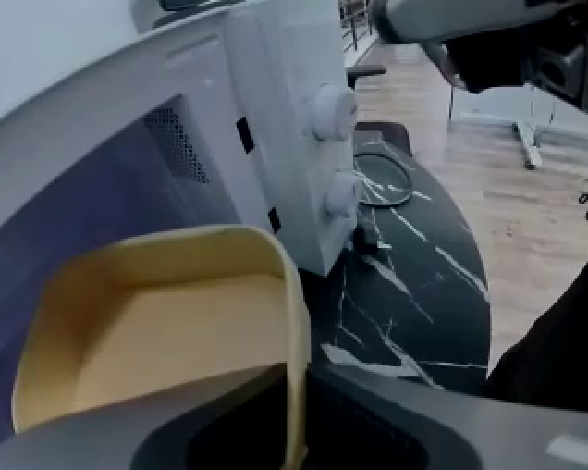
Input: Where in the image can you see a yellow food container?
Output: [158, 337]
